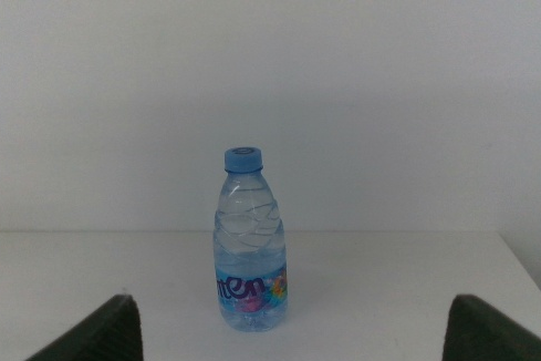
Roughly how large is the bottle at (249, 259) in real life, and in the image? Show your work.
Physical size ≈ 16.6 cm
Edges: (243, 147), (254, 331)
Size in the image = √((254 − 243)² + (331 − 147)²) = 184 px
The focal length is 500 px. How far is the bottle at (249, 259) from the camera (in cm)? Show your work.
Depth = focal length × physical size / size in the image = 500 × 16.6 / 184 = 45.1 cm
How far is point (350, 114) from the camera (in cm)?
59.2
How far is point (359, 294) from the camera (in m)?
0.512
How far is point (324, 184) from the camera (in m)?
0.629
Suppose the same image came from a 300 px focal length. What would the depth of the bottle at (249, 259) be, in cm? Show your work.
Depth = focal length × physical size / size in the image = 300 × 16.6 / 184 = 27.1 cm
